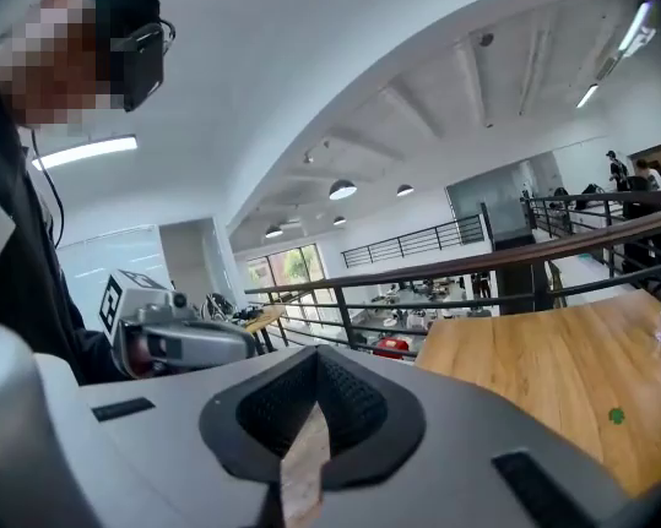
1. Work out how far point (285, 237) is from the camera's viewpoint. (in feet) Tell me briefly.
19.8 ft or so.
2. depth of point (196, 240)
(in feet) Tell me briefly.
10.5 ft, roughly.
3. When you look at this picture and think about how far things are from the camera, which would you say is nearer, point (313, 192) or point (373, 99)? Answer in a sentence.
The closer one is point (373, 99).
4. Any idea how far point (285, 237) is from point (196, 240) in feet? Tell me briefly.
Close to 10.2 ft.
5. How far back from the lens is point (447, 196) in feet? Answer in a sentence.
Point (447, 196) sits about 16.0 ft away.
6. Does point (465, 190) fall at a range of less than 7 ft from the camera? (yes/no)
no
